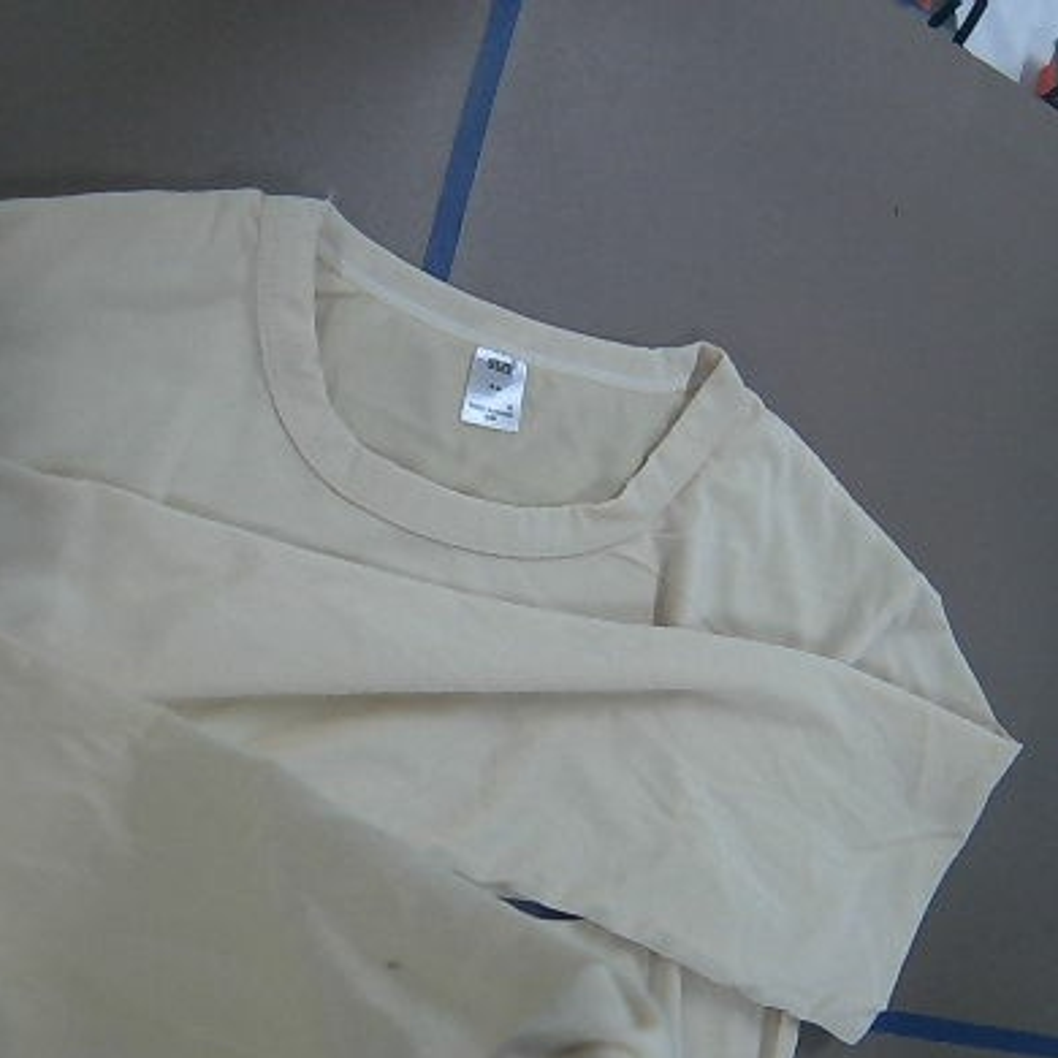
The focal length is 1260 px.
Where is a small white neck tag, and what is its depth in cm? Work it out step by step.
Pixel: (500, 378)
Opposite edges: (489, 428), (500, 353)
Size in pixels = √((500 - 489)² + (428 - 353)²) = 76 px
Actual size ≈ 2.6 cm
Depth = focal length × actual size / size in pixels = 1260 × 2.6 / 76 = 43.1 cm
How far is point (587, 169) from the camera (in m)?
0.45
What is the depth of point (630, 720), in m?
0.46
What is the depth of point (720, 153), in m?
0.47
